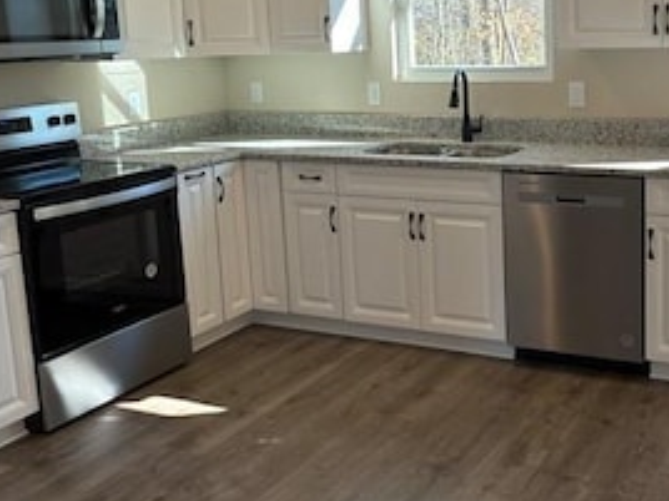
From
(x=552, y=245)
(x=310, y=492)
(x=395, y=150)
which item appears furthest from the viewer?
(x=395, y=150)

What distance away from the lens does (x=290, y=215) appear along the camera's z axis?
4.12m

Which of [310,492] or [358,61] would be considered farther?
[358,61]

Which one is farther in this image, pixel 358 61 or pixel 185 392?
pixel 358 61

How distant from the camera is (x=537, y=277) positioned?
11.4ft

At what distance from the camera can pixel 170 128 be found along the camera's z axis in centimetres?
459

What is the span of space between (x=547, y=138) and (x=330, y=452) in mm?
1777

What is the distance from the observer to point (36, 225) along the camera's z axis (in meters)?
3.25

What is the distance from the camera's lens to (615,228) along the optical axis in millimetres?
3234

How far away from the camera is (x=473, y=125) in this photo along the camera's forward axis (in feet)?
13.3

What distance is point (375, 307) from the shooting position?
3980 mm

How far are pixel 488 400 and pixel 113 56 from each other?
214cm

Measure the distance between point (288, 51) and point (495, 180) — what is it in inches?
53.2

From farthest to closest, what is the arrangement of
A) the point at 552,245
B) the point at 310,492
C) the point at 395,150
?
1. the point at 395,150
2. the point at 552,245
3. the point at 310,492

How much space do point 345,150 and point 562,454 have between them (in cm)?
178

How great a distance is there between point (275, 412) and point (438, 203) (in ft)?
3.50

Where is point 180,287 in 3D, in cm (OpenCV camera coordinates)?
(-63, 15, 389)

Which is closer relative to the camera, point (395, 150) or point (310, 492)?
point (310, 492)

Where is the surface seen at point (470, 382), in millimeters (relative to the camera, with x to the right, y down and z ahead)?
(570, 541, 3538)

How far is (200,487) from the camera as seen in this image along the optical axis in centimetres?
297

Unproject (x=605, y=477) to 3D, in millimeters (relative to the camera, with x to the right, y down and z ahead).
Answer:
(875, 731, 2718)

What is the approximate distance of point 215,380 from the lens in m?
3.81

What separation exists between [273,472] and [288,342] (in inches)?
47.8
